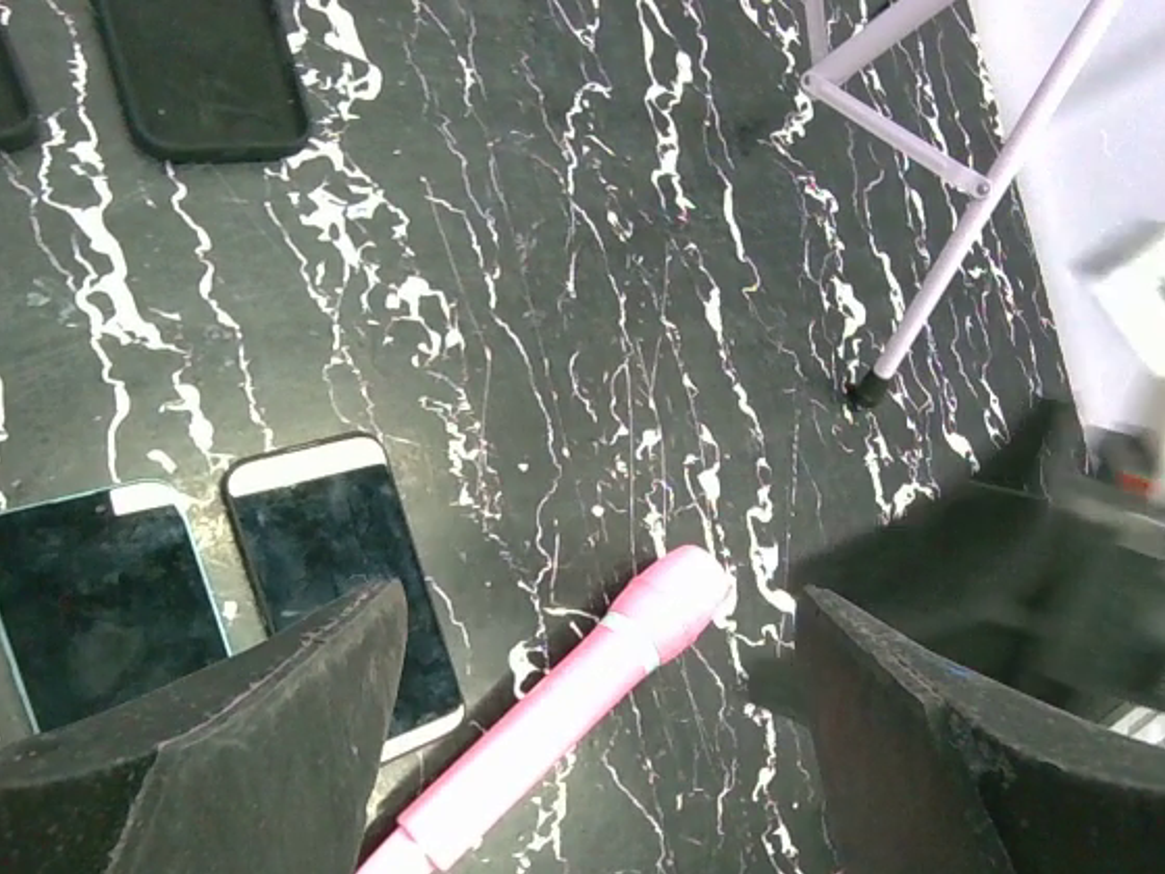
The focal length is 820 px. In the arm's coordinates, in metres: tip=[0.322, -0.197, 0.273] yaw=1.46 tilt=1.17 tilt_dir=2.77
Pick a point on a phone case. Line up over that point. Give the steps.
Phone case: pixel (246, 140)
Spot straight below the gripper: (299, 648)
Gap right in the picture ≈ -0.046 m
Gap up in the picture ≈ 0.227 m
Picture right, in the arm's axes = (cos(yaw), sin(yaw)) = (cos(1.46), sin(1.46)) = (0.111, 0.994)
Picture up, in the arm's axes = (-sin(yaw), cos(yaw)) = (-0.994, 0.111)
Move = gap right * picture right + gap up * picture up = -0.046 * (0.111, 0.994) + 0.227 * (-0.994, 0.111) = (-0.231, -0.021) m
Target = tip + move = (0.322, -0.197) + (-0.231, -0.021) = (0.091, -0.218) m
Length of the move = sqrt((-0.231)^2 + (-0.021)^2) = 0.232 m
Already lined up (within 0.02 m)? 0.232 >= 0.02, so no
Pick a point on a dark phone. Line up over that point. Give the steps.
Dark phone: pixel (204, 71)
Spot straight below the gripper: (299, 648)
Gap right in the picture ≈ -0.068 m
Gap up in the picture ≈ 0.254 m
Picture right, in the arm's axes = (cos(yaw), sin(yaw)) = (cos(1.46), sin(1.46)) = (0.111, 0.994)
Picture up, in the arm's axes = (-sin(yaw), cos(yaw)) = (-0.994, 0.111)
Move = gap right * picture right + gap up * picture up = -0.068 * (0.111, 0.994) + 0.254 * (-0.994, 0.111) = (-0.260, -0.039) m
Target = tip + move = (0.322, -0.197) + (-0.260, -0.039) = (0.062, -0.236) m
Length of the move = sqrt((-0.260)^2 + (-0.039)^2) = 0.263 m
Already lined up (within 0.02 m)? 0.263 >= 0.02, so no
